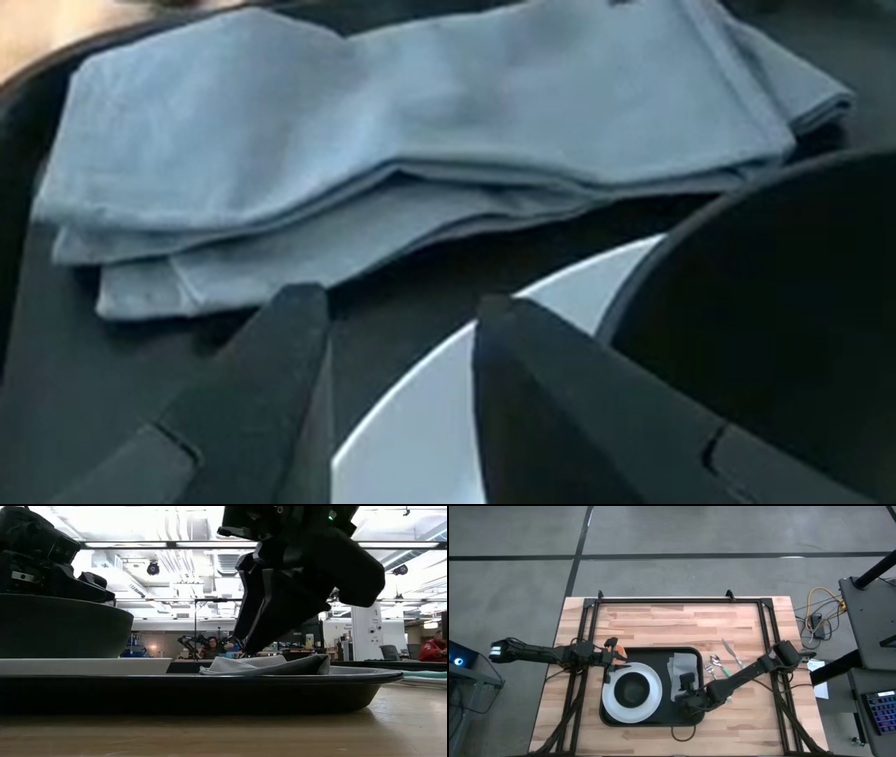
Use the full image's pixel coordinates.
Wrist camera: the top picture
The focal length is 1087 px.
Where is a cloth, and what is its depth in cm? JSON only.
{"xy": [392, 135], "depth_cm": 33.1}
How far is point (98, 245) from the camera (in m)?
0.323
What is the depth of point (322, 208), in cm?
31.6
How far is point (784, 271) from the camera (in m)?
0.198
